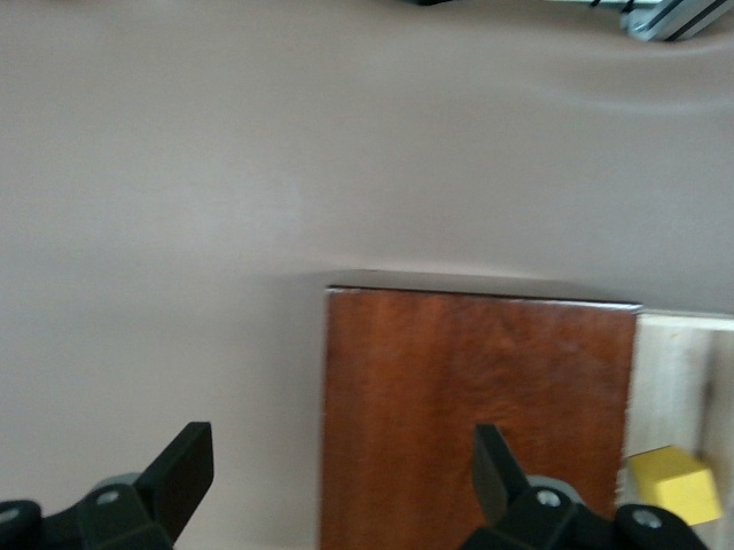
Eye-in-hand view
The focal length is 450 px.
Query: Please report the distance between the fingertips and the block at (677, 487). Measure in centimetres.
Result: around 41.6 cm
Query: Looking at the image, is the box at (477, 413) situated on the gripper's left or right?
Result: right
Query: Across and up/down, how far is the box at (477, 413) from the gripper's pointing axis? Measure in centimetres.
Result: right 10.1 cm, then down 6.9 cm
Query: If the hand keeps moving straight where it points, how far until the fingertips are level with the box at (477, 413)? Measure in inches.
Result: around 8.1 in
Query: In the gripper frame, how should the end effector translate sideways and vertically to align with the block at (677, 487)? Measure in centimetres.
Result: right 30.1 cm, then down 15.7 cm
